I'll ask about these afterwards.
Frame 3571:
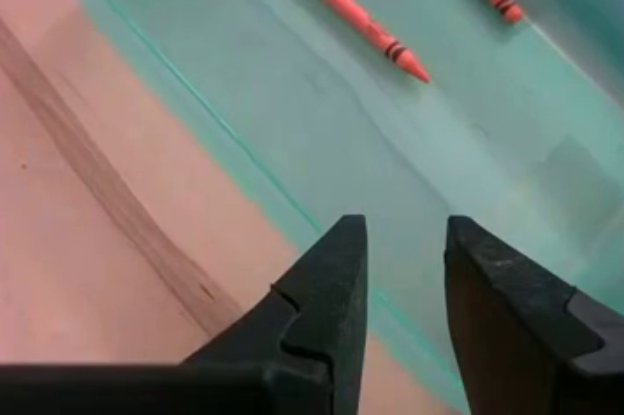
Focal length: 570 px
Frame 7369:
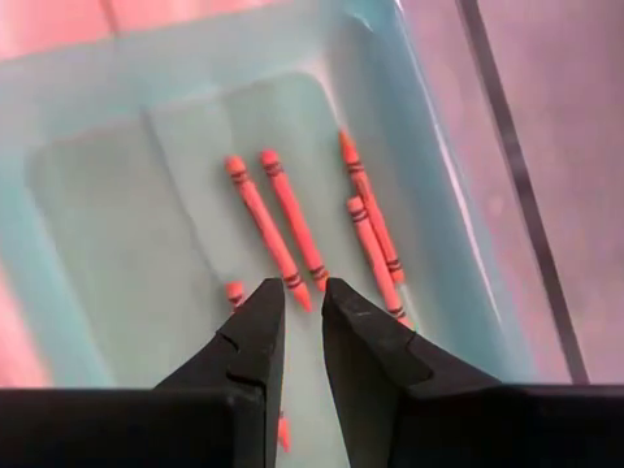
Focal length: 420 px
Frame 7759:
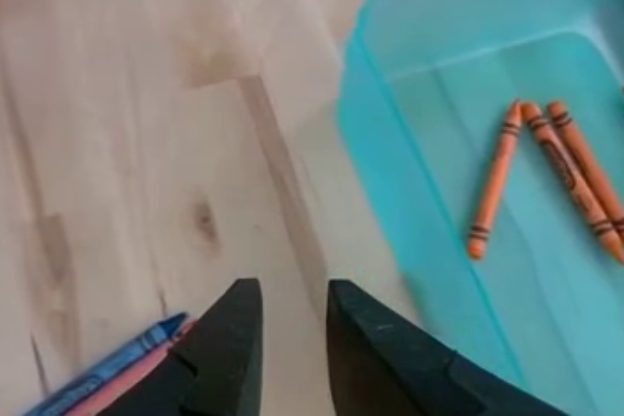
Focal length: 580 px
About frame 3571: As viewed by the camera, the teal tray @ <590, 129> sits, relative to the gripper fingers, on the right.
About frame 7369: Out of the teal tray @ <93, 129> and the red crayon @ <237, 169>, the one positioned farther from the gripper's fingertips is the teal tray.
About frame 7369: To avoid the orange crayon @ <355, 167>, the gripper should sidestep left.
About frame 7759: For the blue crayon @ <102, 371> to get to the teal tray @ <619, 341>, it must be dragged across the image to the right.
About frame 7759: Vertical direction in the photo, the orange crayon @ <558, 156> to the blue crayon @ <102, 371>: down.
